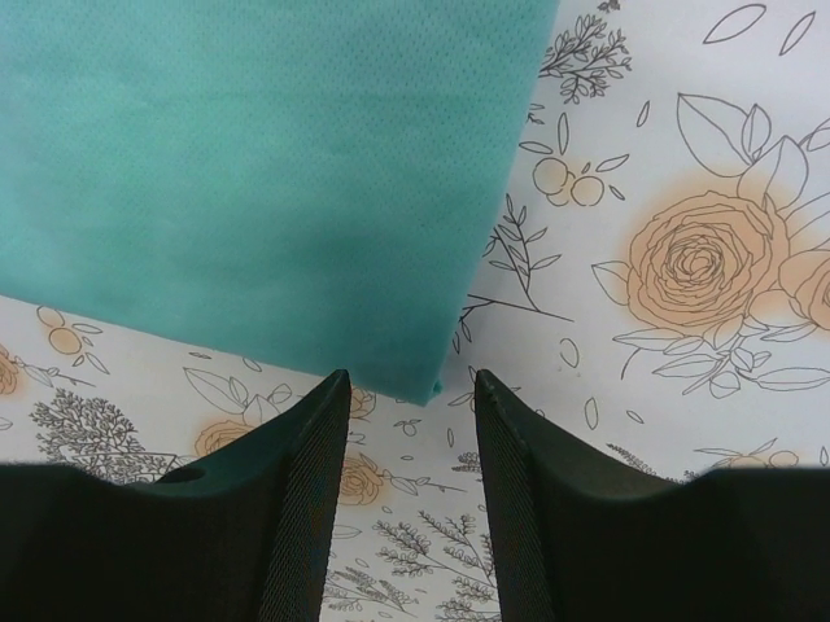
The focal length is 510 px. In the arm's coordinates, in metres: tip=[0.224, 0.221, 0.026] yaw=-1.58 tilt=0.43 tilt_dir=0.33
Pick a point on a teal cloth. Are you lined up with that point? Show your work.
Teal cloth: pixel (266, 180)
Going straight down, the gripper lands at: (413, 373)
Error right in the picture ≈ -0.036 m
Error up in the picture ≈ 0.058 m
Picture right, in the arm's axes = (cos(yaw), sin(yaw)) = (cos(-1.58), sin(-1.58)) = (-0.009, -1.000)
Picture up, in the arm's axes = (-sin(yaw), cos(yaw)) = (1.000, -0.009)
Move = error right * picture right + error up * picture up = -0.036 * (-0.009, -1.000) + 0.058 * (1.000, -0.009) = (0.058, 0.035) m
New position = tip + move = (0.224, 0.221) + (0.058, 0.035) = (0.282, 0.256) m
Length of the move = sqrt(0.058^2 + 0.035^2) = 0.068 m
Lined up (within 0.02 m)? 0.068 >= 0.02, so no
